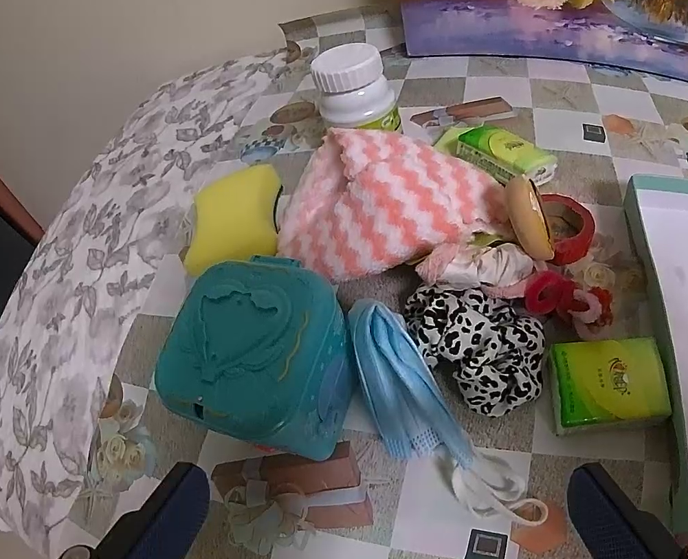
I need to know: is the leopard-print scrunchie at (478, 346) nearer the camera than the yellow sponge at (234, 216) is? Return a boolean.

True

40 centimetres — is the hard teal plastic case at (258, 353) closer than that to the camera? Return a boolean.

True

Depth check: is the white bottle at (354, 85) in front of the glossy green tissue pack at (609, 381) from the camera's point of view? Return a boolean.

False

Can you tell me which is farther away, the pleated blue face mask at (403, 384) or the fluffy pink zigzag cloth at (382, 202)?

The fluffy pink zigzag cloth

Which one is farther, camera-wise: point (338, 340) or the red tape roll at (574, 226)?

The red tape roll at (574, 226)

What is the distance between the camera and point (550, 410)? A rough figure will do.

20 centimetres

